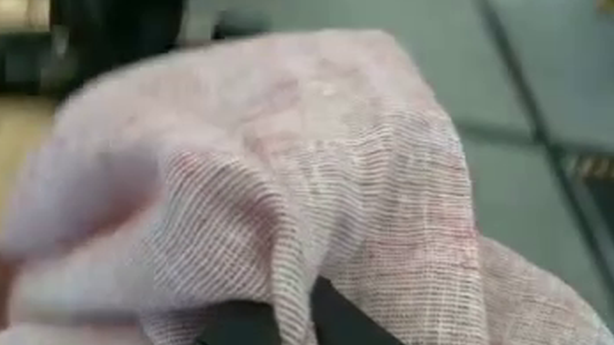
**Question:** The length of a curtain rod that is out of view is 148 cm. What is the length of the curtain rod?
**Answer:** 148 cm

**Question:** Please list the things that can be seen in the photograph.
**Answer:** Striped cloth, tiled floor, blurred dark objects

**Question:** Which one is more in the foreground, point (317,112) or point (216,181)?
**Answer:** Point (216,181).

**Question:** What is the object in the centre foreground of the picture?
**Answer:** It is a crumpled piece of pale pink, finely striped fabric.

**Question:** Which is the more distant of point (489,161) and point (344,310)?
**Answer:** Point (489,161).

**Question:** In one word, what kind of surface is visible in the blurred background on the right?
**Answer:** Tiles

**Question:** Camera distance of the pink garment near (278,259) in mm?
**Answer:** 93 millimetres.

